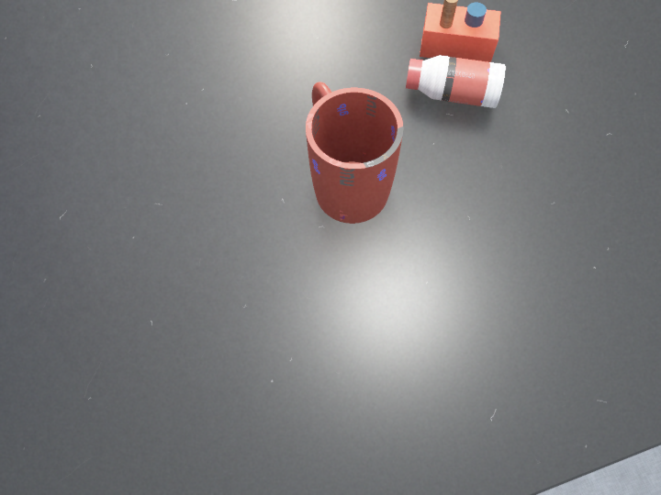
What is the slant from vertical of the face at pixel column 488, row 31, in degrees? 90
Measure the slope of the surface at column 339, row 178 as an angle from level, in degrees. 90
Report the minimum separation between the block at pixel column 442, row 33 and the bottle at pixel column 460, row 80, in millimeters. 23
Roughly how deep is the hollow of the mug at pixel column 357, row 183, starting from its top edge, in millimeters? 104
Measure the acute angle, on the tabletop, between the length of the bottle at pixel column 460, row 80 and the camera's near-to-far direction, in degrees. 77
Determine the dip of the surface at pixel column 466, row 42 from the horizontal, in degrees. 90
